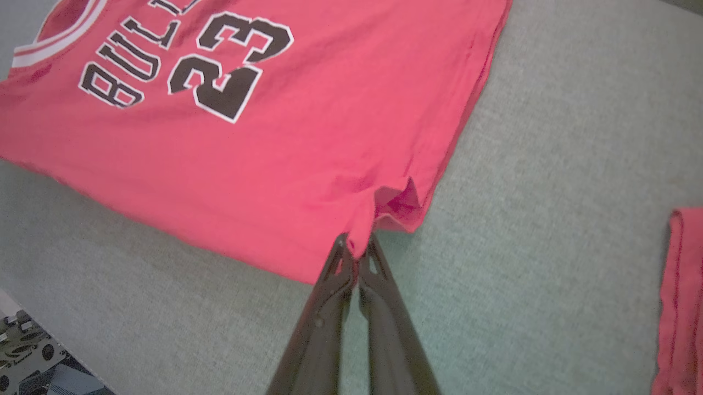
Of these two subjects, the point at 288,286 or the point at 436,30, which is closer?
the point at 288,286

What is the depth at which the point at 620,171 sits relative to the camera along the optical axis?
0.16 meters

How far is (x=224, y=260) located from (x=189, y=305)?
0.04 meters

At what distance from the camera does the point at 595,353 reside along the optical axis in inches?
5.64

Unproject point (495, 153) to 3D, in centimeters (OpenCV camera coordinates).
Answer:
(9.1, -4.2, 17.0)

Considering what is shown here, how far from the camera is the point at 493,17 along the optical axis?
18.7 centimetres

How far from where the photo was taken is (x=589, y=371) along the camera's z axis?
0.466 feet

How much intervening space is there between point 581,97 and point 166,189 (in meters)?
0.28

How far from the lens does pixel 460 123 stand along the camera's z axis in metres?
0.17

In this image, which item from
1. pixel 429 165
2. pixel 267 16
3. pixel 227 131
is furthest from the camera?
pixel 267 16

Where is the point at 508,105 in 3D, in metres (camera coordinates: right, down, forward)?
(0.103, -0.076, 0.177)

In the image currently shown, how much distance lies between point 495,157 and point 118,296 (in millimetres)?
279

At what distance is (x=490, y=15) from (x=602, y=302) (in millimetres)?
202

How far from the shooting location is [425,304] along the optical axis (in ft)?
0.52

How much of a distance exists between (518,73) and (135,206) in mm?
271

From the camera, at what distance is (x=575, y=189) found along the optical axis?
16.1 cm

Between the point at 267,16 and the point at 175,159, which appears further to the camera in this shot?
the point at 267,16

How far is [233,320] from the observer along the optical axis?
0.571 feet

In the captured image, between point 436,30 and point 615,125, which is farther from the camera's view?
point 436,30

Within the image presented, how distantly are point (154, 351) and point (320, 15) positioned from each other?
0.907 ft

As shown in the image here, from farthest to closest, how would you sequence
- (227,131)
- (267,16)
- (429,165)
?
(267,16), (227,131), (429,165)

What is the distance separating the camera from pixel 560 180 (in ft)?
0.53

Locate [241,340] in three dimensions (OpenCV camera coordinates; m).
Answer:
(-0.070, 0.077, 0.172)
